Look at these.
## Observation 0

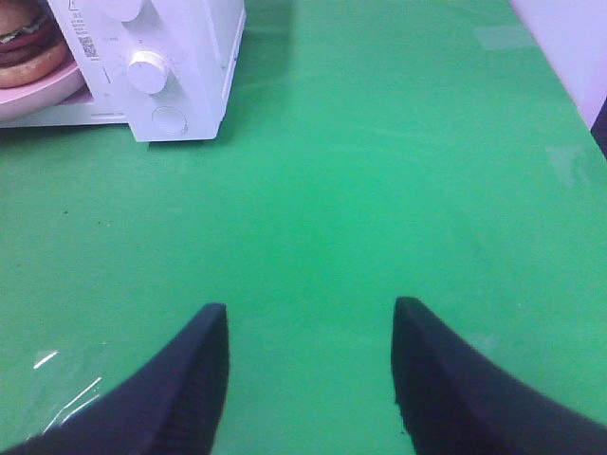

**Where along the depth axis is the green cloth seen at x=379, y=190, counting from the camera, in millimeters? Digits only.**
498

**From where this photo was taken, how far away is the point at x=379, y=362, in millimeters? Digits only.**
378

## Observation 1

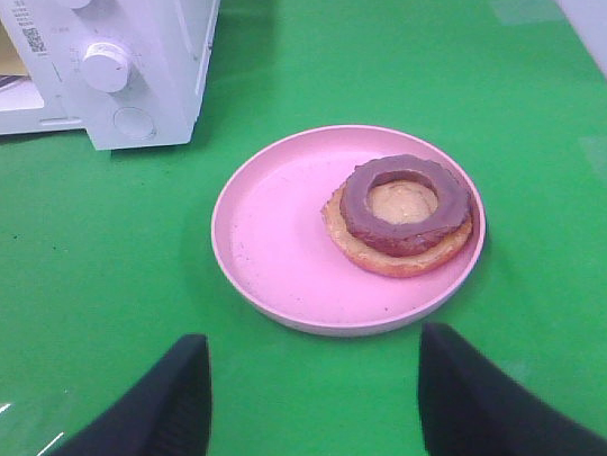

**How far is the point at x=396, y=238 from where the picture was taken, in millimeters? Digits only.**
407

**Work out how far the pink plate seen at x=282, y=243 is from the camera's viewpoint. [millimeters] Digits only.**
460

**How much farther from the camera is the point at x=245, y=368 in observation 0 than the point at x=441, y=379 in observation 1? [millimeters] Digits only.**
277

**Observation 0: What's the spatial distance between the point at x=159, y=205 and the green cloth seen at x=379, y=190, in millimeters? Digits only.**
231

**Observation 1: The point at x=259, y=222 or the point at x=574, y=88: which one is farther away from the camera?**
point at x=574, y=88

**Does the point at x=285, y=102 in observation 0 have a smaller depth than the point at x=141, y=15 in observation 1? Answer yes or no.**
no

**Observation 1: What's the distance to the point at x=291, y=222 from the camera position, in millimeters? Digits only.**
473

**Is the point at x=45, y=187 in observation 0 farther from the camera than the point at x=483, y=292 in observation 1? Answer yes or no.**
yes

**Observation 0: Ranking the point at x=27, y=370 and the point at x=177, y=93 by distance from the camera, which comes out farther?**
point at x=177, y=93

